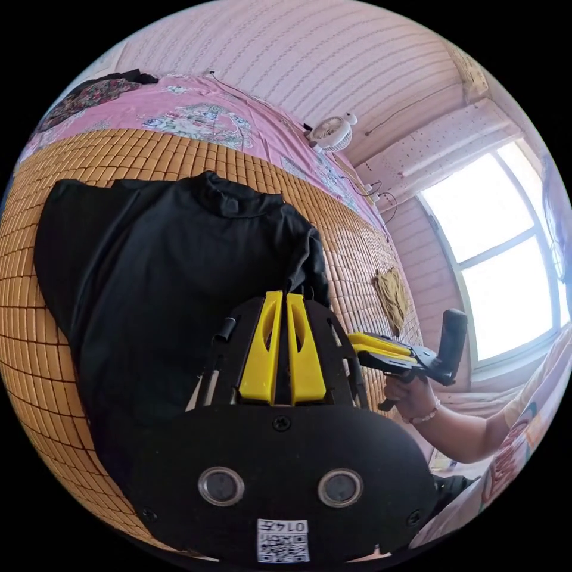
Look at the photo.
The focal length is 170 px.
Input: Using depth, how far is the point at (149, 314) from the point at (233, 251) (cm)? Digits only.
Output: 15.6
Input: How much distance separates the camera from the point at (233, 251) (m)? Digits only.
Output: 0.257
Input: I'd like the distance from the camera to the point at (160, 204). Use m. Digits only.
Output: 0.177
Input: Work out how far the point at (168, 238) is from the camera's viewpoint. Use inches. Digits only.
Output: 7.5
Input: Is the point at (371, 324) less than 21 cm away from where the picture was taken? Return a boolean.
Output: False
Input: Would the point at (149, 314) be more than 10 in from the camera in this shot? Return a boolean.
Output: False
